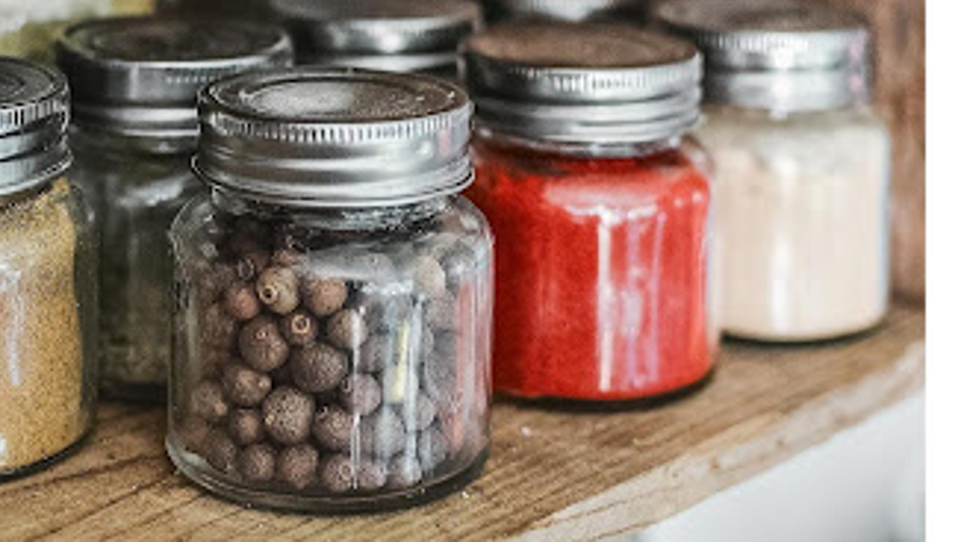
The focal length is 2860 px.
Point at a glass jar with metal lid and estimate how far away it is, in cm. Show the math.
Pixel: (331, 293)
Edges: (325, 511), (337, 69)
Apparent span = sqrt((337 - 325)^2 + (511 - 69)^2) = 442 px
Physical span ≈ 8.1 cm
Depth = focal length * physical span / apparent span = 2860 * 8.1 / 442 = 52.4 cm
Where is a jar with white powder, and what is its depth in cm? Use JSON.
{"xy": [791, 163], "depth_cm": 60.8}
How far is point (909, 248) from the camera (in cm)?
64.9
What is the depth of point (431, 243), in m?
0.53
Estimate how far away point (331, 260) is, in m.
0.52
